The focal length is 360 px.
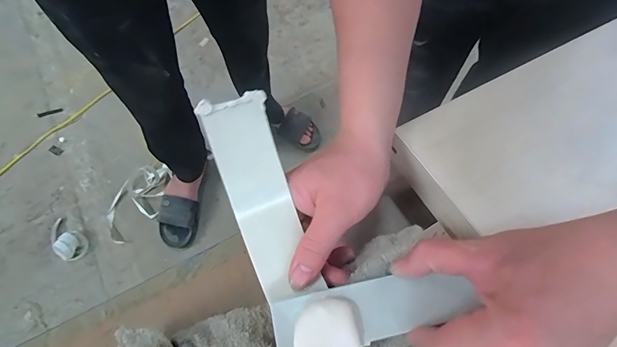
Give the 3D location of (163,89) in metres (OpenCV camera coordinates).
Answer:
(-0.292, -0.169, 0.715)

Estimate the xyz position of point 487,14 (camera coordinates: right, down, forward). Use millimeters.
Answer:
(228, -202, 453)

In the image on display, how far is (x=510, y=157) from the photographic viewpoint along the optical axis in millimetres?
312

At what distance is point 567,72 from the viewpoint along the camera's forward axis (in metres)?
0.353

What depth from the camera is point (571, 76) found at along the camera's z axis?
352mm

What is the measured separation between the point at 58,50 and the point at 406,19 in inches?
60.57

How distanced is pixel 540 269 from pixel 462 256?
1.67 inches

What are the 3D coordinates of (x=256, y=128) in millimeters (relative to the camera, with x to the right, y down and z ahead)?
(-38, -33, 261)

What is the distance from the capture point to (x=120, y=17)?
0.541 m

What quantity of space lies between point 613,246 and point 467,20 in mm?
352

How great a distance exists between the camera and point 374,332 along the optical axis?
0.243 meters

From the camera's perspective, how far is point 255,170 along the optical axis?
0.263 m

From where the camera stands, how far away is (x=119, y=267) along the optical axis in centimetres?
100.7

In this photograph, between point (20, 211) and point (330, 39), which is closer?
point (20, 211)

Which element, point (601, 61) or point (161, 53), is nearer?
point (601, 61)

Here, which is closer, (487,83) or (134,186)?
(487,83)

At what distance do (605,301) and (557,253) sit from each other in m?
0.032

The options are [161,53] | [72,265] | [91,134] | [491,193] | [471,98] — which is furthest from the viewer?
[91,134]

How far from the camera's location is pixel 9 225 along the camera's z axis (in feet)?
3.571

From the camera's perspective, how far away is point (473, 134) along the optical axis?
32.1cm

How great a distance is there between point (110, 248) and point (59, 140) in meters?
0.468

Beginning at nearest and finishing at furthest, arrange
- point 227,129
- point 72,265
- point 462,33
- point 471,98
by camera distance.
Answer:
point 227,129 < point 471,98 < point 462,33 < point 72,265

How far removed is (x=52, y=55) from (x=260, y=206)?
1.530 meters
